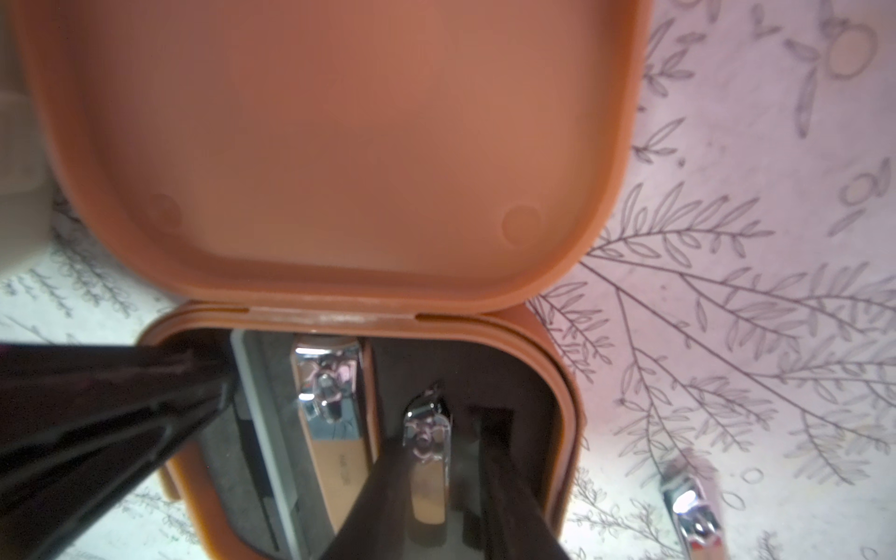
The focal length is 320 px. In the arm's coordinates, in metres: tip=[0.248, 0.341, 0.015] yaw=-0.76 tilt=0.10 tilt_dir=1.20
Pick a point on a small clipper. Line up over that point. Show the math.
Small clipper: pixel (426, 437)
Going straight down, the gripper lands at: (444, 455)
Error right in the picture ≈ -0.005 m
Error up in the picture ≈ 0.014 m
Picture right, in the arm's axes = (cos(yaw), sin(yaw)) = (cos(-0.76), sin(-0.76)) = (0.725, -0.689)
Picture up, in the arm's axes = (-sin(yaw), cos(yaw)) = (0.689, 0.725)
Move = error right × picture right + error up × picture up = -0.005 × (0.725, -0.689) + 0.014 × (0.689, 0.725) = (0.006, 0.014) m
New position = tip + move = (0.248, 0.341) + (0.006, 0.014) = (0.254, 0.355) m
Distance to move = √(0.006² + 0.014²) = 0.015 m
Lined up already (within 0.02 m)? 0.015 < 0.02, so yes
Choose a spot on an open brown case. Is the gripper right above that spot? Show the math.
Open brown case: pixel (565, 412)
Going straight down, the gripper lands at: (444, 455)
Error right in the picture ≈ 0.028 m
Error up in the picture ≈ 0.029 m
Picture right, in the arm's axes = (cos(yaw), sin(yaw)) = (cos(-0.76), sin(-0.76)) = (0.725, -0.689)
Picture up, in the arm's axes = (-sin(yaw), cos(yaw)) = (0.689, 0.725)
Move = error right × picture right + error up × picture up = 0.028 × (0.725, -0.689) + 0.029 × (0.689, 0.725) = (0.040, 0.002) m
New position = tip + move = (0.248, 0.341) + (0.040, 0.002) = (0.288, 0.343) m
Distance to move = √(0.040² + 0.002²) = 0.040 m
Lined up (within 0.02 m)? 0.040 ≥ 0.02, so no
